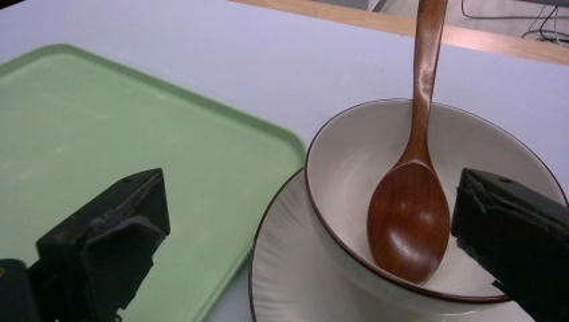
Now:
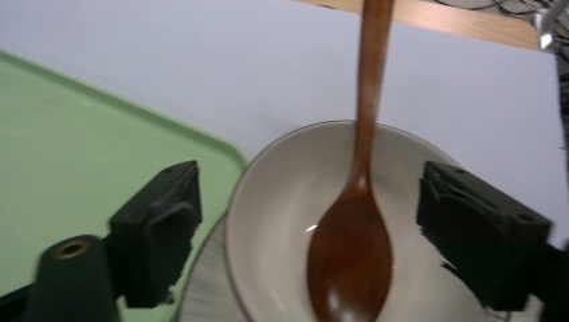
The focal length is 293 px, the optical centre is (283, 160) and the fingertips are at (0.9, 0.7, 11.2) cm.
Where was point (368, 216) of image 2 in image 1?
[425, 180]
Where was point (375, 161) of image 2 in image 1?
[430, 136]
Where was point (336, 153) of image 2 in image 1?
[392, 129]
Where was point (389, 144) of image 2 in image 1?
[445, 120]
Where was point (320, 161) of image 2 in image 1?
[378, 135]
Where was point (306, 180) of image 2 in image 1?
[364, 155]
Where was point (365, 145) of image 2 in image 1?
[422, 120]
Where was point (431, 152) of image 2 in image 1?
[490, 129]
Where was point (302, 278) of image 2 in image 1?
[363, 237]
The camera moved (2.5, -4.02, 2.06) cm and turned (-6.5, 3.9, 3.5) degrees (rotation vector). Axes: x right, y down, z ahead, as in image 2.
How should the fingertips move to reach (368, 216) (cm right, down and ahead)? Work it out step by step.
In image 1: (425, 180)
Lens distortion: small
Without the rotation = (425, 180) rotated by (6.5, -3.9, -3.5) degrees = (401, 139)
Shift in y = 139 - 216 = -77 px
Pixels from centre = 139 - 160 = -21 px
Depth = (focal length * move down - pixels from centre * move ahead) / shift = (293 * (-4.02) - (-21) * 2.06) / (-77) = (-1177.86 - (-43.26)) / (-77) = -1134.6 / (-77) = 14.7 cm
Right of the camera = (x - centre x) * depth / focal length = (368 - 283) * 14.7 / 293 = 4.3 cm
Down from the camera = (y - centre y) * depth / focal length = (216 - 160) * 14.7 / 293 = 2.8 cm
From the fingertips = (right, down, depth) - fingertips = (4.3, 2.8, 14.7) - (0.9, 0.7, 11.2) = (3.4, 2.1, 3.5) cm
If I closed now, would that point be between the fingertips? no
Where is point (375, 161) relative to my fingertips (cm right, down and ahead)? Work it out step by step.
In image 1: (430, 136)
Lens distortion: small
Without the rotation = (430, 136) rotated by (6.5, -3.9, -3.5) degrees = (405, 95)
Shift in y = 95 - 161 = -66 px
Pixels from centre = 95 - 160 = -65 px
Depth = (focal length * move down - pixels from centre * move ahead) / shift = (293 * (-4.02) - (-65) * 2.06) / (-66) = (-1177.86 - (-133.9)) / (-66) = -1043.96 / (-66) = 15.8 cm
Right of the camera = (x - centre x) * depth / focal length = (375 - 283) * 15.8 / 293 = 5.0 cm
Down from the camera = (y - centre y) * depth / focal length = (161 - 160) * 15.8 / 293 = 0.1 cm
From the fingertips = (right, down, depth) - fingertips = (5.0, 0.1, 15.8) - (0.9, 0.7, 11.2) = (4.1, -0.6, 4.6) cm
If I closed now, would that point be between the fingertips? no
